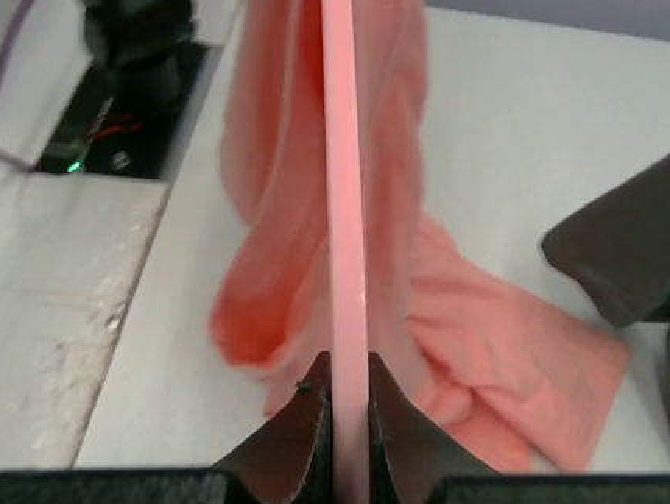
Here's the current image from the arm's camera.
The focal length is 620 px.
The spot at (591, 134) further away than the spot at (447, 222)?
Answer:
yes
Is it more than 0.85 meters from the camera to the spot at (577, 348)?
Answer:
no
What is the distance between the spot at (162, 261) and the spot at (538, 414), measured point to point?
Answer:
0.327 meters
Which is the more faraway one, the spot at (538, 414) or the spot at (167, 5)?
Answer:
the spot at (167, 5)
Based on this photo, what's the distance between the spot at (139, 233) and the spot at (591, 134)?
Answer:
0.477 meters
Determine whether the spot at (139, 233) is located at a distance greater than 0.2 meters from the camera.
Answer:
yes
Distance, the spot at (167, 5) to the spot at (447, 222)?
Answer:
0.304 meters
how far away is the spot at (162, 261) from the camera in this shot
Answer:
0.524 meters
